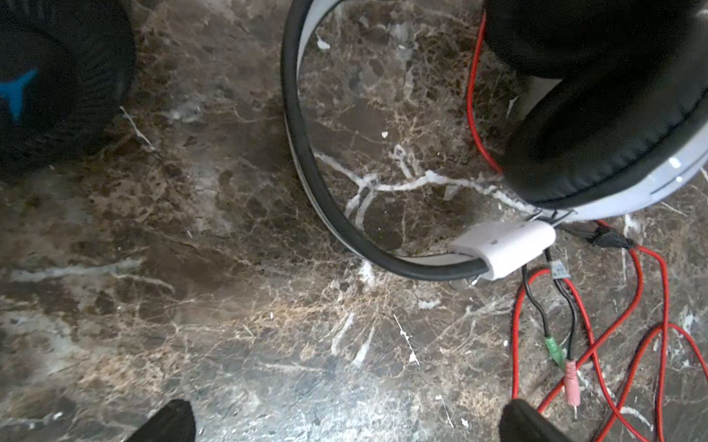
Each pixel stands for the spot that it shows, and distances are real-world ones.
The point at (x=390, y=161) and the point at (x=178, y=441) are 157 millimetres apart.
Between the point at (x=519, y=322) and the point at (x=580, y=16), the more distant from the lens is the point at (x=519, y=322).
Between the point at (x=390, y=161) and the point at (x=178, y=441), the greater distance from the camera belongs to the point at (x=390, y=161).
